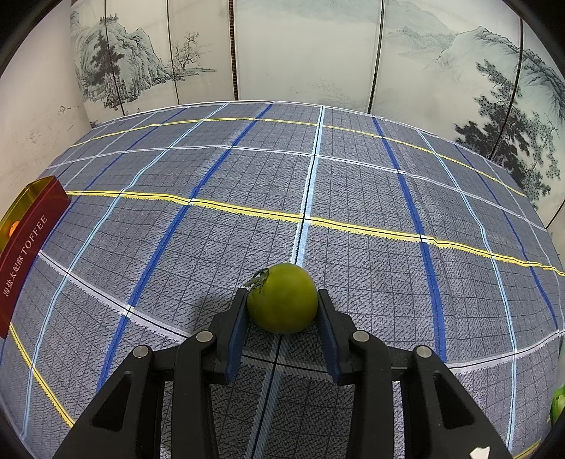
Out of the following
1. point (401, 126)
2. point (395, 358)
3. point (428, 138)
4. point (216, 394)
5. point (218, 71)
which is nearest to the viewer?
point (395, 358)

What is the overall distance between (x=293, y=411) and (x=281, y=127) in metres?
0.330

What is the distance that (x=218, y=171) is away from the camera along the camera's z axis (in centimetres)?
21.6

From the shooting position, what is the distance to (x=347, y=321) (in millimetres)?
89

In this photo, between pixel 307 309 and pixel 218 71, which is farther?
pixel 218 71

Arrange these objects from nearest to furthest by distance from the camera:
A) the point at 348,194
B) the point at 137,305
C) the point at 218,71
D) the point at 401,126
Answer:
the point at 137,305
the point at 348,194
the point at 401,126
the point at 218,71

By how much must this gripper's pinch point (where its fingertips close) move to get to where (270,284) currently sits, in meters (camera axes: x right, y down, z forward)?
(-0.006, -0.016, -0.029)

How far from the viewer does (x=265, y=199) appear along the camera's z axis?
0.185 metres

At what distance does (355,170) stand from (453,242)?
0.422ft

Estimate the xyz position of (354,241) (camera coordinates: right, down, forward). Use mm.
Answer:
(55, 2, 157)

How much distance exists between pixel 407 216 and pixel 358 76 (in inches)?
25.63

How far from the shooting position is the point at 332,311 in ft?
0.306

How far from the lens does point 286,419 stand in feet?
0.272

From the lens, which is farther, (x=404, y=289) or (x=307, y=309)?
(x=404, y=289)

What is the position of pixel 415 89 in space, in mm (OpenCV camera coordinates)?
(445, -496, 483)

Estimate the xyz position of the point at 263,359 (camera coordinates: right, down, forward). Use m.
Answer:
(-0.009, 0.065, 0.105)

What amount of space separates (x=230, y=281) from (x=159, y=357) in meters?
0.074

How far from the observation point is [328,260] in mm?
146

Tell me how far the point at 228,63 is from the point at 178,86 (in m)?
0.422

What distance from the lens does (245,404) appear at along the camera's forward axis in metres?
0.088

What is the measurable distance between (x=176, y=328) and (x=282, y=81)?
2.604 feet

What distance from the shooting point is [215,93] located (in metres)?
0.739

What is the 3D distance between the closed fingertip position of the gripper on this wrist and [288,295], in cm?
3.4

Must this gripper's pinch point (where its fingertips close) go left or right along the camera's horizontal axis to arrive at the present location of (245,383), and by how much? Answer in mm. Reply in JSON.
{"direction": "left", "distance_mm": 19}

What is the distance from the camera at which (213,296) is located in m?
0.128

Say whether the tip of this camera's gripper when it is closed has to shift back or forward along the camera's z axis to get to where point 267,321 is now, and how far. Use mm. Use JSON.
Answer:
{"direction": "back", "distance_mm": 30}
